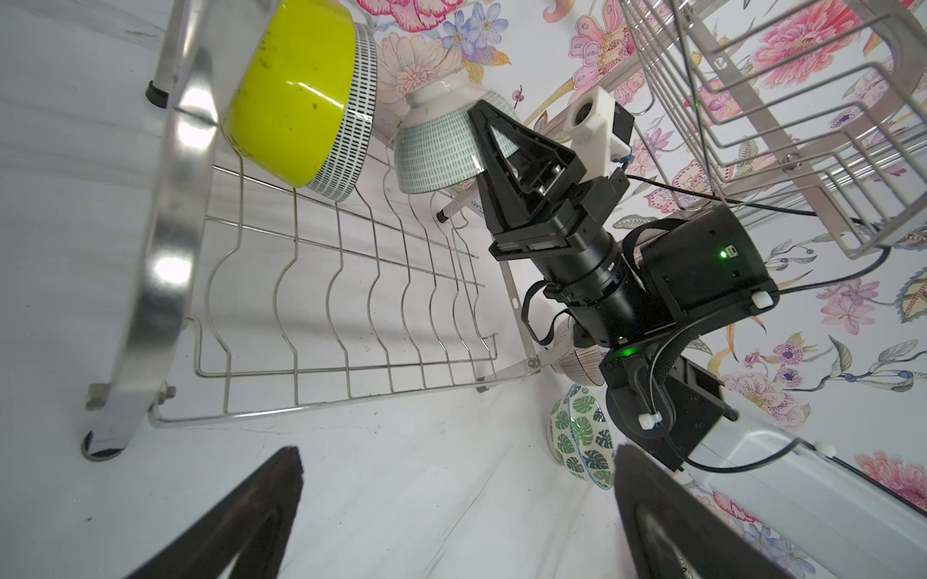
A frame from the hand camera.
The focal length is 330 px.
Hey, the gripper's getting a bit close to the white leaf-print bowl at x=571, y=443 — which way should it scoot sideways to back off?
Answer: Left
What lateral direction should the gripper take to approach the smooth lime bowl at x=281, y=123?
Answer: Left
Taking the dish rack at x=397, y=356 as reference, does the white leaf-print bowl at x=571, y=443 lie to the right or left of it in the picture?
Answer: Right
Does the dish rack at x=397, y=356 have to move farther from or closer to the camera to get to the smooth lime bowl at x=281, y=123?
Answer: Closer
Using the smooth lime bowl at x=281, y=123 as the baseline, is the white leaf-print bowl at x=571, y=443 farther from the camera or closer to it?
Answer: Farther
I need the image direction: is the smooth lime bowl at x=281, y=123 up or down from the white leaf-print bowl at x=571, y=443 in this shot?
Answer: Up
